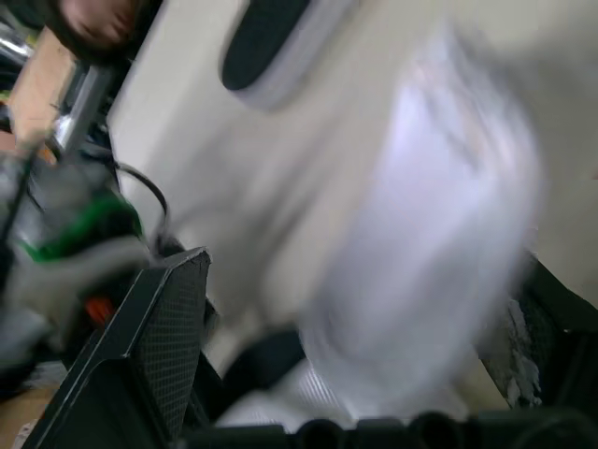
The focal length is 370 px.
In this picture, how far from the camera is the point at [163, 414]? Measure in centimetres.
~6.7 centimetres
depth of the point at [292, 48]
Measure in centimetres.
~19.0 centimetres
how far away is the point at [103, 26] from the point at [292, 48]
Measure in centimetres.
~73.7 centimetres
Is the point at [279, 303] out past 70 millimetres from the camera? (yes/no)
Yes
